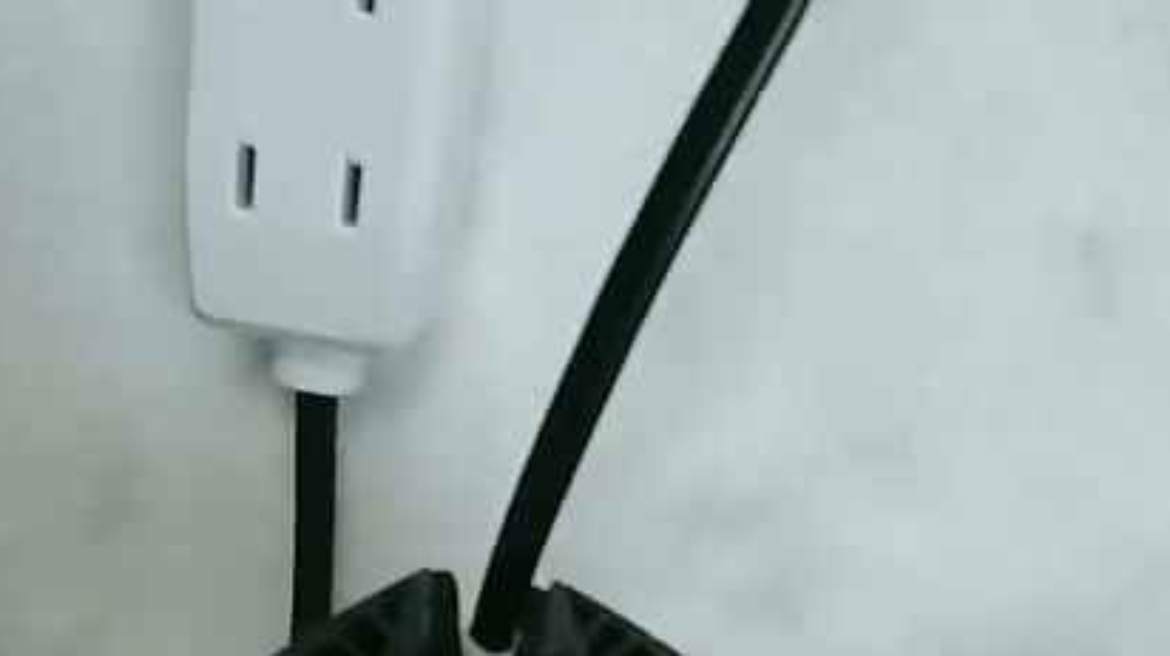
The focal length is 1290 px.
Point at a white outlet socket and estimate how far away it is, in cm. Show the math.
Pixel: (322, 129)
Edge pixels: (185, 136), (474, 144)
Size in the image = sqrt((474 - 185)**2 + (144 - 136)**2) = 289 px
True size ~ 3.4 cm
Depth = focal length * true size / size in the image = 1290 * 3.4 / 289 = 15.2 cm
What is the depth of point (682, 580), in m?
0.17
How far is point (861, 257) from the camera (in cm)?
15.4
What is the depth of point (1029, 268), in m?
0.15
